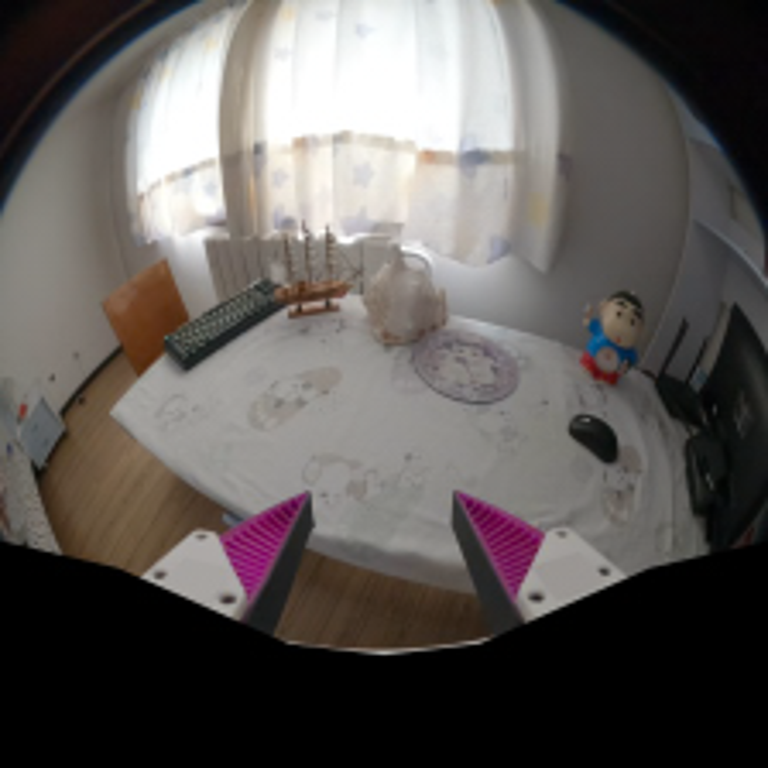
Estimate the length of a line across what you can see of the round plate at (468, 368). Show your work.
Physical size ≈ 23.0 cm
Edges: (412, 350), (516, 384)
Size in pixels = √((516 − 412)² + (384 − 350)²) = 109 px
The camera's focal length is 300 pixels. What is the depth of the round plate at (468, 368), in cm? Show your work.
Distance from the camera = focal length × physical size / size in pixels = 300 × 23.0 / 109 = 63.3 cm
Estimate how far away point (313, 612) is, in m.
0.850
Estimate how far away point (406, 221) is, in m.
0.774
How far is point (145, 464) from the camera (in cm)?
117.0
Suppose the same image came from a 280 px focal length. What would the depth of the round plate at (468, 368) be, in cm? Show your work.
Distance from the camera = focal length × physical size / size in pixels = 280 × 23.0 / 109 = 59.1 cm
